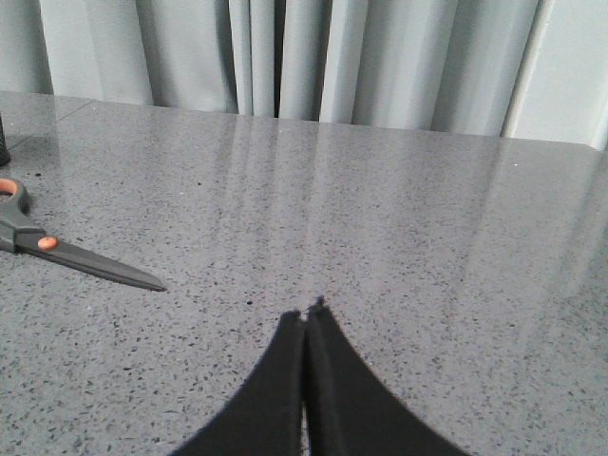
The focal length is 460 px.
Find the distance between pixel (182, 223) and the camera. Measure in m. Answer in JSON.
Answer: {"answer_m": 0.334}
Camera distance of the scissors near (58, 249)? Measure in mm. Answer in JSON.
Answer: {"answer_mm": 278}
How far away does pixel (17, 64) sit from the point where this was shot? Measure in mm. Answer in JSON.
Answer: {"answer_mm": 614}
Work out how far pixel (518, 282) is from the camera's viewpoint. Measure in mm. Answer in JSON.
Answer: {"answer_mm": 306}
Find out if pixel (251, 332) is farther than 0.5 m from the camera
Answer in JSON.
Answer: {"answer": false}
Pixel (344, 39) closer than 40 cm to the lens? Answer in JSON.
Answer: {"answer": false}
